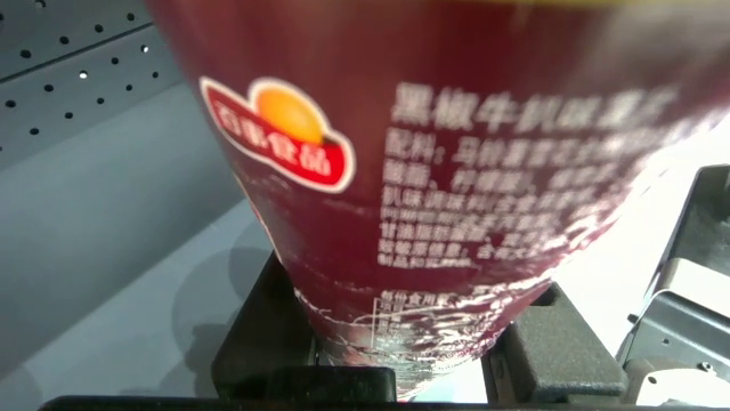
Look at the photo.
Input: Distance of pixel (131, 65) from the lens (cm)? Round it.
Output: 30 centimeters
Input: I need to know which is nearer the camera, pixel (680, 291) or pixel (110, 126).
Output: Pixel (110, 126)
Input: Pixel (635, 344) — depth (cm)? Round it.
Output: 36 centimeters
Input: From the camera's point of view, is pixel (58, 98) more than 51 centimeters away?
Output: No
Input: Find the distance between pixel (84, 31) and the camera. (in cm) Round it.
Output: 27 centimeters
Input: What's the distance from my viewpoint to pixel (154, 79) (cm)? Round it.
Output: 32 centimeters
